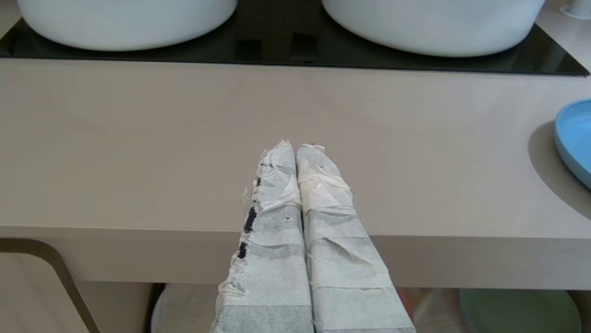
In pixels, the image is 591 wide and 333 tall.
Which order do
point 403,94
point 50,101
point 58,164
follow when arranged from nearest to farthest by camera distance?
point 58,164 < point 50,101 < point 403,94

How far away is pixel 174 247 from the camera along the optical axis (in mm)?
354

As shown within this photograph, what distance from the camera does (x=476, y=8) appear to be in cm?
54.6

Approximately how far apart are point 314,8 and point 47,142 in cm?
46.4

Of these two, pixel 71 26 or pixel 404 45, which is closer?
pixel 71 26

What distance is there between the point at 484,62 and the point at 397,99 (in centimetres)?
17.5

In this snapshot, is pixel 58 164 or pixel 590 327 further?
pixel 590 327

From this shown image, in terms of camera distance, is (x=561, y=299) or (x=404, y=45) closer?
(x=404, y=45)

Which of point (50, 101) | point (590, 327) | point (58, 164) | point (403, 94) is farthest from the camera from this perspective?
point (590, 327)

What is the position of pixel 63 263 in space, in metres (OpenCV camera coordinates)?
(-0.222, 0.093, 0.377)

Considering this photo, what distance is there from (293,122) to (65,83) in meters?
0.280

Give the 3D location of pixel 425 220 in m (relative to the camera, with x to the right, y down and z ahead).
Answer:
(0.114, 0.048, 0.380)

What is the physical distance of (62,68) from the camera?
50.9 cm

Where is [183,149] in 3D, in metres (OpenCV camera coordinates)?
(-0.114, -0.017, 0.420)

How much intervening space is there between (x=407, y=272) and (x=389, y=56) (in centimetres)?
32.4

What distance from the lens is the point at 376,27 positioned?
597 millimetres

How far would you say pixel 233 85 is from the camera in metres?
0.514

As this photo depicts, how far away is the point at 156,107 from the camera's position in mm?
467

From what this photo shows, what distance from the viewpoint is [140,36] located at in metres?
0.528

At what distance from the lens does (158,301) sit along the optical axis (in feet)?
2.435

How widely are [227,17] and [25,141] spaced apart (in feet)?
1.119

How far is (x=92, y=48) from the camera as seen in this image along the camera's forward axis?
1.740 ft

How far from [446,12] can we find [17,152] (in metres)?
0.522
